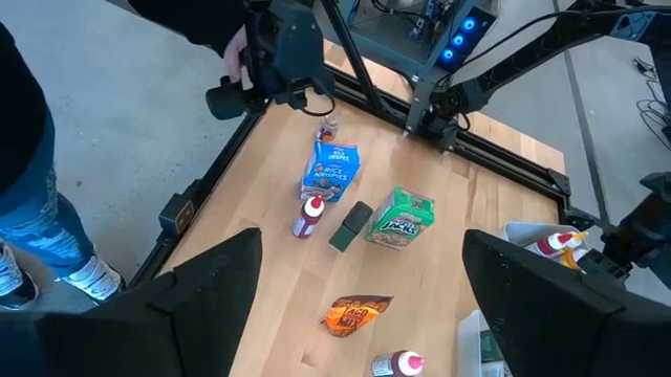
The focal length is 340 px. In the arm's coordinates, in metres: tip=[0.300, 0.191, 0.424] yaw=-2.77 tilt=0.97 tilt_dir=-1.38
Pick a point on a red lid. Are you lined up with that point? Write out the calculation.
Red lid: at (415, 361)
Where the gripper would land if lowered vertically: (257, 371)
Gap right in the picture ≈ 0.190 m
Gap up in the picture ≈ 0.009 m
Picture right, in the arm's axes = (cos(yaw), sin(yaw)) = (cos(-2.77), sin(-2.77)) = (-0.932, -0.363)
Picture up, in the arm's axes = (-sin(yaw), cos(yaw)) = (0.363, -0.932)
Move = gap right × picture right + gap up × picture up = 0.190 × (-0.932, -0.363) + 0.009 × (0.363, -0.932) = (-0.174, -0.077) m
Target = tip + move = (0.300, 0.191) + (-0.174, -0.077) = (0.126, 0.114) m
Distance to move = √((-0.174)² + (-0.077)²) = 0.190 m
Lined up (within 0.02 m)? 0.190 ≥ 0.02, so no
